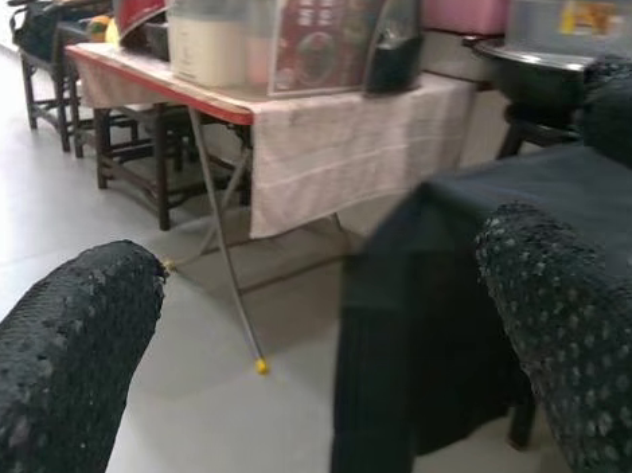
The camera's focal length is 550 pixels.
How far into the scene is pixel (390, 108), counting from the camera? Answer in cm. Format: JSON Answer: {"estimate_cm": 99.7}
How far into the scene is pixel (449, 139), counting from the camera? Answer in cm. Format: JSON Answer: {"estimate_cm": 113.2}
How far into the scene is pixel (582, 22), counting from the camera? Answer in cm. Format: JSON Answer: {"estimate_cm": 92.0}
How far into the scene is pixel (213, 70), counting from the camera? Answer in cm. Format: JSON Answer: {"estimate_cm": 88.6}
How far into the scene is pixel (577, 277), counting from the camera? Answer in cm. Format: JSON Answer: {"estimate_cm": 7.9}
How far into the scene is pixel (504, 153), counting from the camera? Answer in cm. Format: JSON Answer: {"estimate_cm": 105.6}
